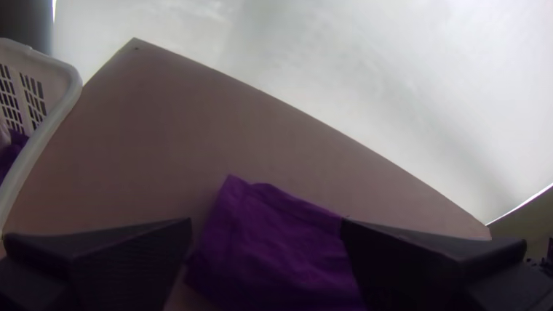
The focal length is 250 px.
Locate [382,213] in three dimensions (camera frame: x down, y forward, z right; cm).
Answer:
(9.9, 39.6, 18.3)

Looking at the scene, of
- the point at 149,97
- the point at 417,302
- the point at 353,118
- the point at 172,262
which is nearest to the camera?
the point at 417,302

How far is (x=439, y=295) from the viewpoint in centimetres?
4.7

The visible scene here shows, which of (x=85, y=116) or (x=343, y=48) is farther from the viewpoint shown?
(x=343, y=48)

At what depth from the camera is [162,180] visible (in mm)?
252

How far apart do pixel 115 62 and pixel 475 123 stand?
79.5cm

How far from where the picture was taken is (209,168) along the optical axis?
0.948 feet

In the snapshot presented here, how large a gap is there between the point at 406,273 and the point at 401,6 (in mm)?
465

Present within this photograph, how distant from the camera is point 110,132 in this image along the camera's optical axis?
0.247 m

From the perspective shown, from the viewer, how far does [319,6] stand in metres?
0.387

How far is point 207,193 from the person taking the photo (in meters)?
0.271

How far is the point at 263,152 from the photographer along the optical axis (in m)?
0.341

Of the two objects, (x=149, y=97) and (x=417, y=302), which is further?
(x=149, y=97)

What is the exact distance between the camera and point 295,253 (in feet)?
0.793

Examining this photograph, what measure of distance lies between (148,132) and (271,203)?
0.168 meters

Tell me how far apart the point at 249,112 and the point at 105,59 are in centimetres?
45.3

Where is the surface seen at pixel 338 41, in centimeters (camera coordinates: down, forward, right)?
(-21.8, 43.3, 12.0)

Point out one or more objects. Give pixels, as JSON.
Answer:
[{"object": "laundry basket", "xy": [22, 165]}]
